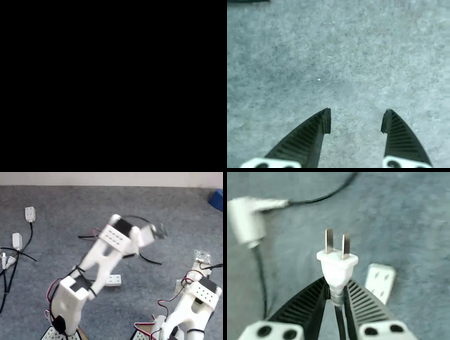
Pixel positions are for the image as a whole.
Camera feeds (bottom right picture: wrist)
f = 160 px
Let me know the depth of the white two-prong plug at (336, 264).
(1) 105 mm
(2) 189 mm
(1) 105 mm

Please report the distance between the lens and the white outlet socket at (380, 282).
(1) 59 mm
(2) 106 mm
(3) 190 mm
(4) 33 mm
(3) 190 mm

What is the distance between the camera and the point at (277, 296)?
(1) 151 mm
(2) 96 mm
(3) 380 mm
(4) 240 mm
(4) 240 mm

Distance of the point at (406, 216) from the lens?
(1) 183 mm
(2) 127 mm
(1) 183 mm

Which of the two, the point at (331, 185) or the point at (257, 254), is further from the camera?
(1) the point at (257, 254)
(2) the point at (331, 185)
(1) the point at (257, 254)

